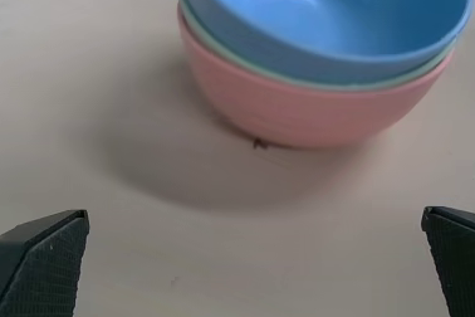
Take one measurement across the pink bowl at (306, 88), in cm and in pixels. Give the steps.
Physical span ≈ 9.9 cm
Endpoints: (191, 69), (413, 107)
Span in the image = √((413 - 191)² + (107 - 69)²) = 225 px
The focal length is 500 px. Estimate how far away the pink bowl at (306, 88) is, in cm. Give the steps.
Depth = focal length × physical span / span in the image = 500 × 9.9 / 225 = 22.0 cm
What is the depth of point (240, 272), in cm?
19.9
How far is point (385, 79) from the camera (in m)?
0.193
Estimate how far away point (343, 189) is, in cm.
23.4
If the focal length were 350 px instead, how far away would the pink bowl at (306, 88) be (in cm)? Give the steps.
Depth = focal length × physical span / span in the image = 350 × 9.9 / 225 = 15.4 cm
